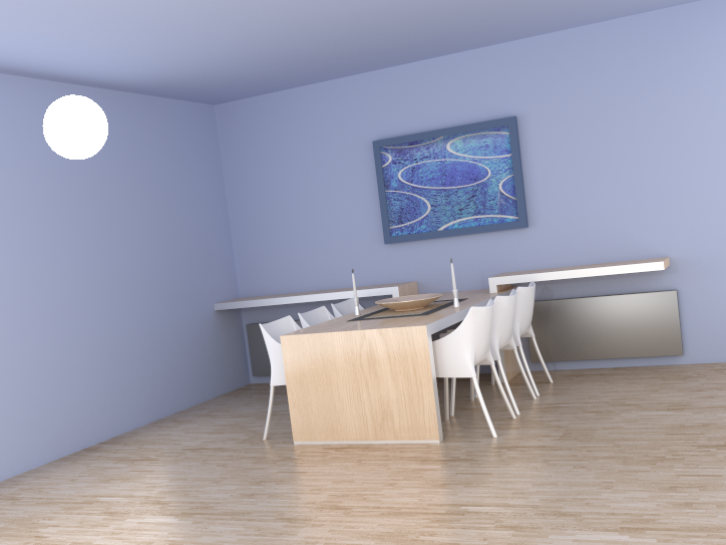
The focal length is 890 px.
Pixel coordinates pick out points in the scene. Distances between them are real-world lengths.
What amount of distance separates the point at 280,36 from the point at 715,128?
330 cm

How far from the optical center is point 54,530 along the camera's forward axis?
4.42m

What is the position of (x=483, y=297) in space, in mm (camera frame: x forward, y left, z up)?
(6777, -909, -191)

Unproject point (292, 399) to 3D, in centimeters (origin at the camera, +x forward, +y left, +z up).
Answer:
(574, 46, -83)

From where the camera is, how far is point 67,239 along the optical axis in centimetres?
643

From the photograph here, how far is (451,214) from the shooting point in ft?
24.9

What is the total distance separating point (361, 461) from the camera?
16.9ft

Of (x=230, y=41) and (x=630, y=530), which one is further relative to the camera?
(x=230, y=41)

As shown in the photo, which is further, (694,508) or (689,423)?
(689,423)

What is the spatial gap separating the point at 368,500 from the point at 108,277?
3.35m

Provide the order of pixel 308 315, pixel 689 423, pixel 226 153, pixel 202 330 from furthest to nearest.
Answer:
pixel 226 153 > pixel 202 330 > pixel 308 315 > pixel 689 423

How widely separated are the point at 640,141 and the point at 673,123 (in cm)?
26

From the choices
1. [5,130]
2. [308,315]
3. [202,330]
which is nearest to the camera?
[5,130]

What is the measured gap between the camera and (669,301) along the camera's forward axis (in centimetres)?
695

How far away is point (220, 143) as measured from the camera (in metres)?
8.48

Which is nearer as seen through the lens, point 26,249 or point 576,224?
point 26,249

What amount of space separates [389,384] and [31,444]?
2.50m

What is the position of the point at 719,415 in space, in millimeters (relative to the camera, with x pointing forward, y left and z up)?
(5304, -2080, -835)

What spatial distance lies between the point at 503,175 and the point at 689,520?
416 cm

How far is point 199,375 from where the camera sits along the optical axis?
7.80m

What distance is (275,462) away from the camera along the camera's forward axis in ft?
17.5

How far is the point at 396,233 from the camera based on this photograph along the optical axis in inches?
307

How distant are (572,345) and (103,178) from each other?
156 inches
